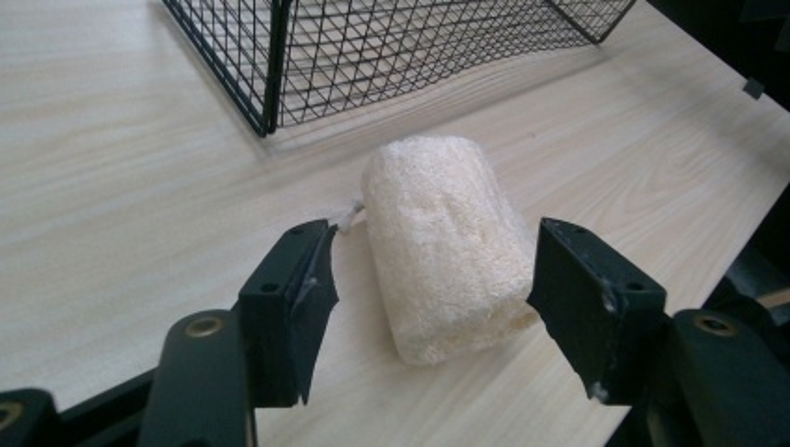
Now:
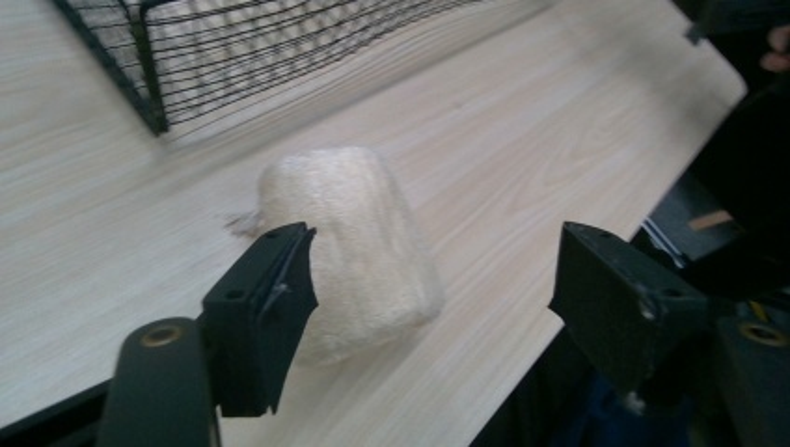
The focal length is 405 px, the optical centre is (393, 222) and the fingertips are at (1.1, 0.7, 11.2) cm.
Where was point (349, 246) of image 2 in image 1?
[464, 220]
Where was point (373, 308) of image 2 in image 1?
[496, 276]
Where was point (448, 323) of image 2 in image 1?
[544, 338]
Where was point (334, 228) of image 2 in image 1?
[447, 203]
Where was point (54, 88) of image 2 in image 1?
[177, 96]
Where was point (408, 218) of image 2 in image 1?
[513, 209]
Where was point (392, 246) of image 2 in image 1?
[505, 223]
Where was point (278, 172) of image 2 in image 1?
[387, 155]
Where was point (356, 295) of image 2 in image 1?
[477, 264]
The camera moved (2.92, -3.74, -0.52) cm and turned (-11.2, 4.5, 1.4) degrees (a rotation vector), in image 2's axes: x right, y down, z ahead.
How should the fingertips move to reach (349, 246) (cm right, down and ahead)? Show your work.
In image 1: (464, 220)
Lens distortion: small
Corrected for the turn = (464, 220) rotated by (11.2, -4.5, -1.4) degrees = (432, 139)
Disparity in y = 139 − 246 = -107 px
Pixels from centre = 139 − 222 = -83 px
Depth = (focal length × move down − pixels from centre × move ahead) ÷ disparity = (405 × (-3.74) − (-83) × (-0.52)) ÷ (-107) = (-1514.7 − 43.16) ÷ (-107) = -1557.86 ÷ (-107) = 14.6 cm
Right of the camera = (x − centre x) × depth ÷ focal length = (349 − 393) × 14.6 ÷ 405 = -1.6 cm
Down from the camera = (y − centre y) × depth ÷ focal length = (246 − 222) × 14.6 ÷ 405 = 0.9 cm
From the fingertips = (right, down, depth) − fingertips = (-1.6, 0.9, 14.6) − (1.1, 0.7, 11.2) = (-2.7, 0.2, 3.4) cm
Between the fingers? no
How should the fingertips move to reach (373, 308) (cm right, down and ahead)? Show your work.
In image 1: (496, 276)
Lens distortion: small
Corrected for the turn = (496, 276) rotated by (11.2, -4.5, -1.4) degrees = (462, 194)
Disparity in y = 194 − 308 = -114 px
Pixels from centre = 194 − 222 = -28 px
Depth = (focal length × move down − pixels from centre × move ahead) ÷ disparity = (405 × (-3.74) − (-28) × (-0.52)) ÷ (-114) = (-1514.7 − 14.56) ÷ (-114) = -1529.26 ÷ (-114) = 13.4 cm
Right of the camera = (x − centre x) × depth ÷ focal length = (373 − 393) × 13.4 ÷ 405 = -0.7 cm
Down from the camera = (y − centre y) × depth ÷ focal length = (308 − 222) × 13.4 ÷ 405 = 2.8 cm
From the fingertips = (right, down, depth) − fingertips = (-0.7, 2.8, 13.4) − (1.1, 0.7, 11.2) = (-1.8, 2.1, 2.2) cm
Between the fingers? no
